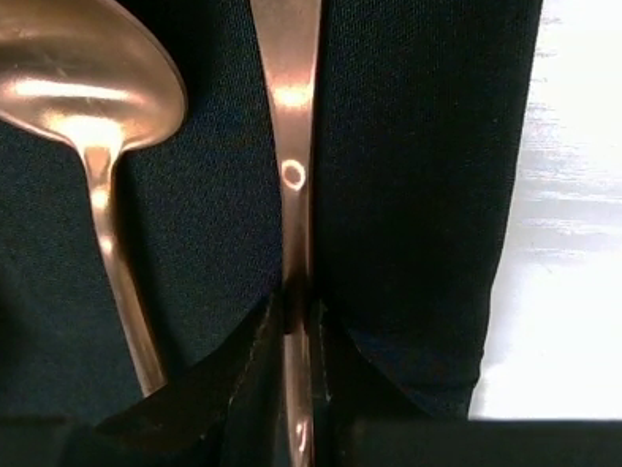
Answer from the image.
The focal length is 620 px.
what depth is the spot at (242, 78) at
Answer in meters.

0.112 meters

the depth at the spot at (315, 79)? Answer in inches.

4.3 inches

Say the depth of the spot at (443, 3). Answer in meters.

0.096 meters

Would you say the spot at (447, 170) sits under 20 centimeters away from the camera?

yes

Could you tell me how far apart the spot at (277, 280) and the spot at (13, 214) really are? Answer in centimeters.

6.4 centimeters

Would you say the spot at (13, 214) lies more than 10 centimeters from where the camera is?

yes

